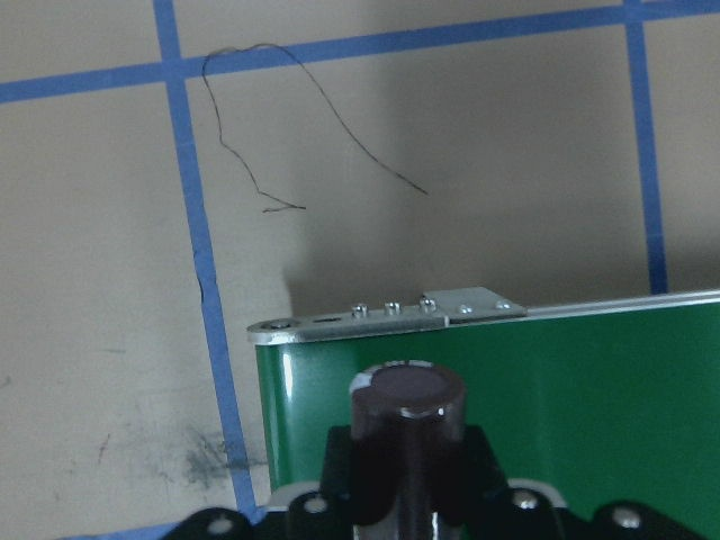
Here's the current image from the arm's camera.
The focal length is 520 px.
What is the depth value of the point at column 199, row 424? approx. 282 millimeters
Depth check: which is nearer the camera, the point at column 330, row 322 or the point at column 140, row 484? the point at column 330, row 322
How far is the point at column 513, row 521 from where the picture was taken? approx. 106 millimeters
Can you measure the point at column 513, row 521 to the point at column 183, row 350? approx. 214 millimeters
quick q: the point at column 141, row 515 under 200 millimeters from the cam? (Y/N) N
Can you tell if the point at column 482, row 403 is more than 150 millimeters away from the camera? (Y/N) Y
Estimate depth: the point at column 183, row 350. approx. 278 millimeters
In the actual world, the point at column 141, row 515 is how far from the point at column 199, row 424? approx. 61 millimeters
